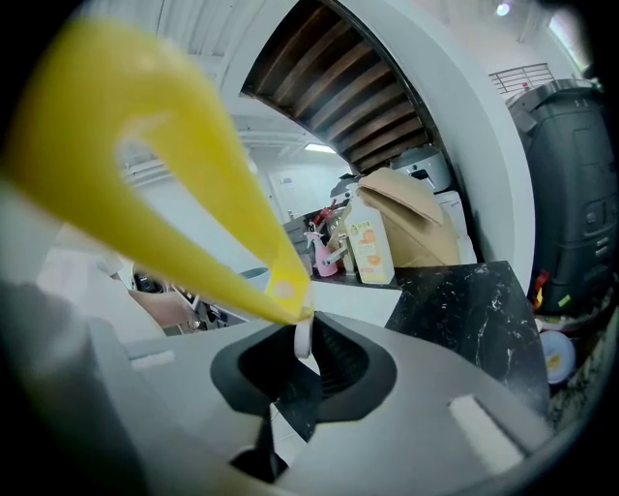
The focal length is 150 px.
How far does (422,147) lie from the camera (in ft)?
3.21

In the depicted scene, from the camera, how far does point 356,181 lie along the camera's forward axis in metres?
1.40

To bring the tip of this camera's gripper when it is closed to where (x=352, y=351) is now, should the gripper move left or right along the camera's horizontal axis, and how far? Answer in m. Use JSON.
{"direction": "right", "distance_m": 0.029}

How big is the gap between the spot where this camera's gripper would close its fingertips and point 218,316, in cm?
22.7

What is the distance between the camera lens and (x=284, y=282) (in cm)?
9.4

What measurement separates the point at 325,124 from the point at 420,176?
54.80 inches

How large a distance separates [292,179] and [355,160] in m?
1.47

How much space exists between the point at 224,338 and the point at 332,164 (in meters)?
4.53

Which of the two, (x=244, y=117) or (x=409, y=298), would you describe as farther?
(x=244, y=117)

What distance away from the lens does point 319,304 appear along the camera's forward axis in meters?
0.46

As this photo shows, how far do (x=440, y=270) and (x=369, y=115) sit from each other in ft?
6.46

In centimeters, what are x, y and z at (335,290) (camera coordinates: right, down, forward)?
(9.1, 17.2, 51.0)

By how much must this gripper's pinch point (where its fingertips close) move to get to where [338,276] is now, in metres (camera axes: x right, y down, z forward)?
(0.123, 0.088, 0.484)

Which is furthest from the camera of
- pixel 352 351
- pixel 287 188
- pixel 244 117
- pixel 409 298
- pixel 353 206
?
pixel 287 188

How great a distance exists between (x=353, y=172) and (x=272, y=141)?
1.52m

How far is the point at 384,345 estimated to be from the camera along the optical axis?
59mm

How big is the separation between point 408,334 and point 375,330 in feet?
0.77

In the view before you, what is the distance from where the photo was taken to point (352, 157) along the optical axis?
2100 millimetres

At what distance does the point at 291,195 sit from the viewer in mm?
3012

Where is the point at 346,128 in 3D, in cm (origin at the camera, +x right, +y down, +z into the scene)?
(47.8, -148.1, 158.9)

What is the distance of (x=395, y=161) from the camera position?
1.16m

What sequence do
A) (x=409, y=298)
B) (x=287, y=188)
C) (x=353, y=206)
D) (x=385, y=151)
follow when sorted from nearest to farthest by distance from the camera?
(x=409, y=298) < (x=353, y=206) < (x=385, y=151) < (x=287, y=188)

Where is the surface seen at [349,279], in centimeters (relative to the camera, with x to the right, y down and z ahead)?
(14.9, 13.9, 53.1)

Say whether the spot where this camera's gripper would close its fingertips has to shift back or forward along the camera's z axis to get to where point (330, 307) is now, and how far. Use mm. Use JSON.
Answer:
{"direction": "forward", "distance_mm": 311}

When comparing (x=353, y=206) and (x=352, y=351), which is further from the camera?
(x=353, y=206)

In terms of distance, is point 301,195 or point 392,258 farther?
point 301,195

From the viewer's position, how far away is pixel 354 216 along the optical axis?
16.01 inches
